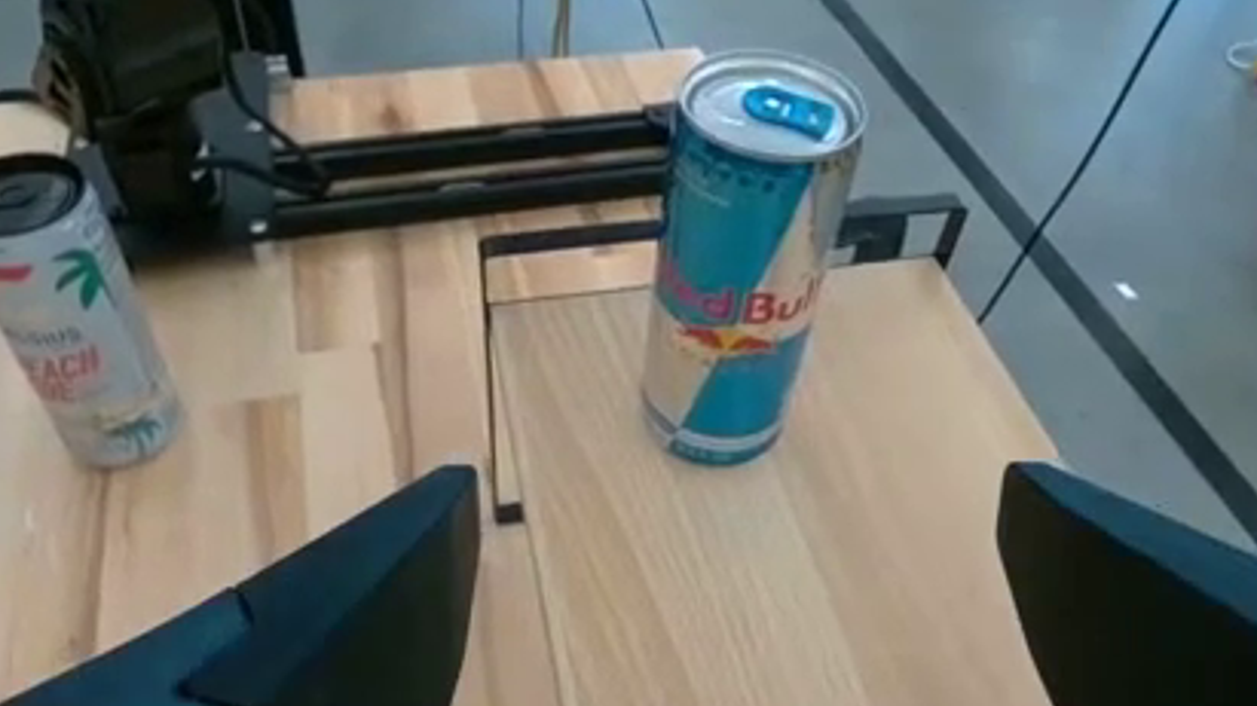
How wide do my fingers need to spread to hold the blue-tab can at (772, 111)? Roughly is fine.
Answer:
Approximately 47 mm.
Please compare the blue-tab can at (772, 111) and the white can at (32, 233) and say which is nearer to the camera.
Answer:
The blue-tab can.
